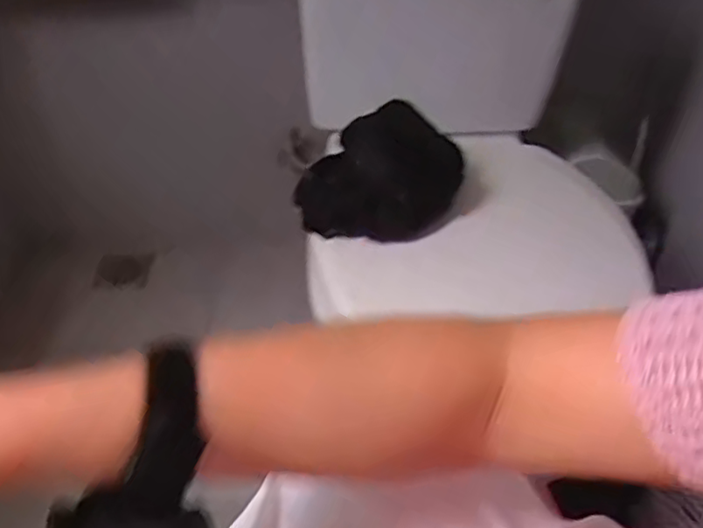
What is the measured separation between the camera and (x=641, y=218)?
1.128 meters

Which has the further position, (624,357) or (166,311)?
(166,311)

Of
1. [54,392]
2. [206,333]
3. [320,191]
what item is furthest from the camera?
[206,333]

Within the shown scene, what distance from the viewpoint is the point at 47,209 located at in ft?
4.028

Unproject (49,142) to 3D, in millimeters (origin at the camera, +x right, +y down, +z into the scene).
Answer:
(-551, -221, 1181)

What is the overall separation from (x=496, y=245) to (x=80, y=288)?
938 millimetres

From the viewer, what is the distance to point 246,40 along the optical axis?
4.087 ft

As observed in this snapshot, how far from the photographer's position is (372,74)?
42.60 inches

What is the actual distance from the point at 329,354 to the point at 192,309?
3.939ft

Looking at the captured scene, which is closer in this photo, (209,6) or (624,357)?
(624,357)

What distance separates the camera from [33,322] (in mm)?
1302

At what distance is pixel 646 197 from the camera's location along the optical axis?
3.572ft

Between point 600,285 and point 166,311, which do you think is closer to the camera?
point 600,285

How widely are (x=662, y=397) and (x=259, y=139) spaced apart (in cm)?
126.8

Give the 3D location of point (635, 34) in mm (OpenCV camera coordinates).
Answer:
(264, -213, 602)

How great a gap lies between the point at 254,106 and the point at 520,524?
3.750 ft

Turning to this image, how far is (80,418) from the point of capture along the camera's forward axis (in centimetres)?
25.2

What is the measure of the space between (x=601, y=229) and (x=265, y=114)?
83.3 centimetres

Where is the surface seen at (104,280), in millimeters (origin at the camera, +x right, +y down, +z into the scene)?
(-507, 33, 1329)

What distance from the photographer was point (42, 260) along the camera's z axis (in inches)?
49.76

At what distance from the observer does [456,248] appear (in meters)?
0.715

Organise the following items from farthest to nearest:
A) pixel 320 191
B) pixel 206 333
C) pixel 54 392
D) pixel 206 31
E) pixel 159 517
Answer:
pixel 206 333
pixel 206 31
pixel 320 191
pixel 159 517
pixel 54 392

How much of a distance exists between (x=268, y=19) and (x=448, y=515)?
1.006 metres
